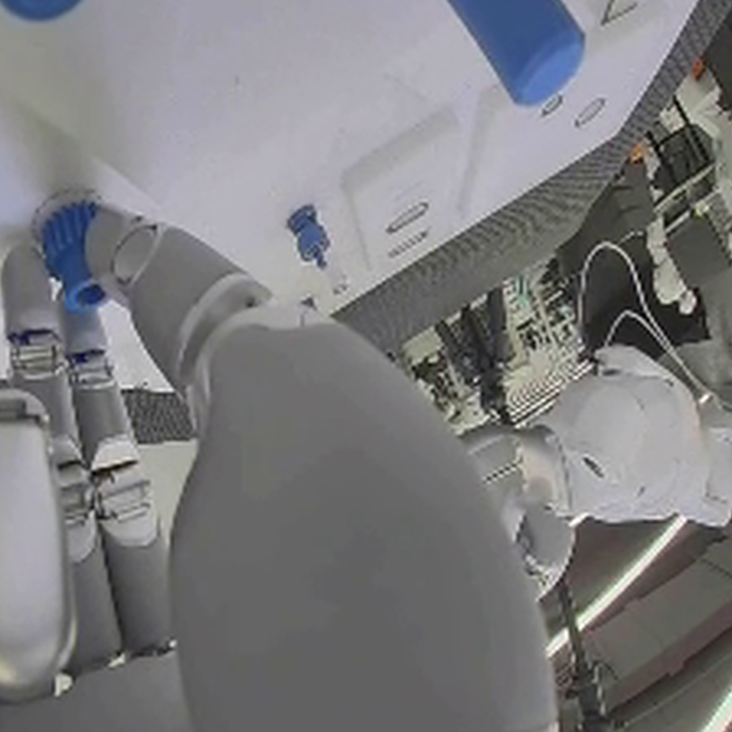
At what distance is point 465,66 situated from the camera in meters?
0.154

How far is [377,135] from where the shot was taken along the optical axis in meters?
0.164

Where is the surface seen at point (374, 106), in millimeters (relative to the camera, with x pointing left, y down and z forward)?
(-6, -71, 147)

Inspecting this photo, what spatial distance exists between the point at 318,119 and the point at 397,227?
0.105 m

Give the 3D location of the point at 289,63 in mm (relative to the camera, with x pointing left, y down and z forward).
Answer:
(15, -59, 98)

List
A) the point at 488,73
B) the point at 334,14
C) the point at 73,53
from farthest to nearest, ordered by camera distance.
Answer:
the point at 488,73 > the point at 334,14 > the point at 73,53

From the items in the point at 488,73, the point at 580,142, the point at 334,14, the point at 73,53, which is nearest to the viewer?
the point at 73,53

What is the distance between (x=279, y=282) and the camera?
234 mm

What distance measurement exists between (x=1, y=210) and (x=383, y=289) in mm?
309

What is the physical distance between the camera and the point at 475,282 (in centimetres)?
58.3

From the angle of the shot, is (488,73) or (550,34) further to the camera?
(488,73)

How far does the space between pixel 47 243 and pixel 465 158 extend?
18.9cm

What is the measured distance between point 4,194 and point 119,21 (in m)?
0.053

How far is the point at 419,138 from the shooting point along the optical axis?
0.575 feet

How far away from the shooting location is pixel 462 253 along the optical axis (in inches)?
16.43

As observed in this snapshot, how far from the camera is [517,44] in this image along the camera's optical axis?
0.068 m

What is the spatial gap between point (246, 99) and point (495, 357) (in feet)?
2.659

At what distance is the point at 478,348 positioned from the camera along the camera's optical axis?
88.7 cm

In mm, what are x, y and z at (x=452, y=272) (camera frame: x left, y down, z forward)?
(-91, -75, 464)

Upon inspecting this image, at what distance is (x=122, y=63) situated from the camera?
0.069 meters

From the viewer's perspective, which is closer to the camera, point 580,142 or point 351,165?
point 351,165

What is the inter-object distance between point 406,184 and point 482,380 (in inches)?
27.94

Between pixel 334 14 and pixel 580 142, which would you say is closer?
pixel 334 14
